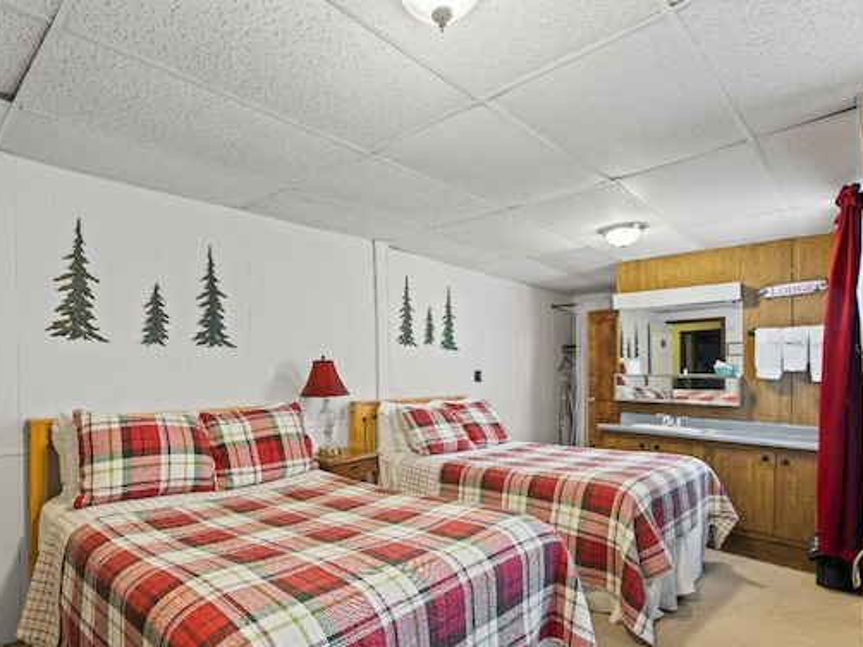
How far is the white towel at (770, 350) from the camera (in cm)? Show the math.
Opposite edges: (768, 327), (768, 380)
Physical size ≈ 39.7 cm
Size in the image = 380 - 327 = 53 px
Focal length ≈ 520 px
Depth = focal length * physical size / size in the image = 520 * 39.7 / 53 = 389.5 cm
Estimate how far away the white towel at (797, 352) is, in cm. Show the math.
Opposite edges: (795, 326), (795, 372)
Physical size ≈ 33.2 cm
Size in the image = 372 - 326 = 46 px
Depth = focal length * physical size / size in the image = 520 * 33.2 / 46 = 375.3 cm
